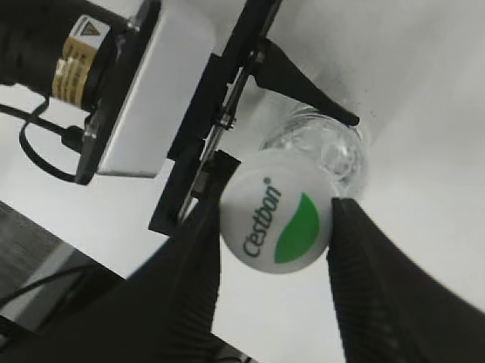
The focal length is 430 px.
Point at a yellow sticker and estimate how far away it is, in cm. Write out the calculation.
Location: (88, 34)
Opposite edges: (63, 100), (93, 18)
Size in pixels = √((93 - 63)² + (100 - 18)²) = 87 px
Actual size ≈ 4.6 cm
Depth = focal length · actual size / size in pixels = 430 · 4.6 / 87 = 22.7 cm
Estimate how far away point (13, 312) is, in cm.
58.2
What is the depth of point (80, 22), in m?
0.22
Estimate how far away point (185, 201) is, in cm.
26.0
